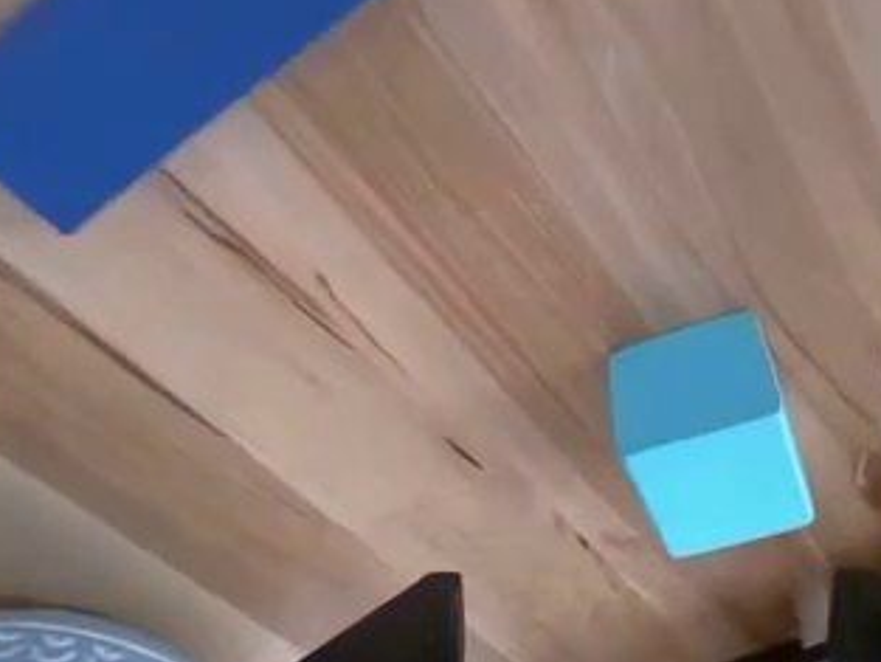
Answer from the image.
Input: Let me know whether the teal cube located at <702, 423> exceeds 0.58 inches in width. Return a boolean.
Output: true
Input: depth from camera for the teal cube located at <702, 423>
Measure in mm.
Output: I'd say 155 millimeters.
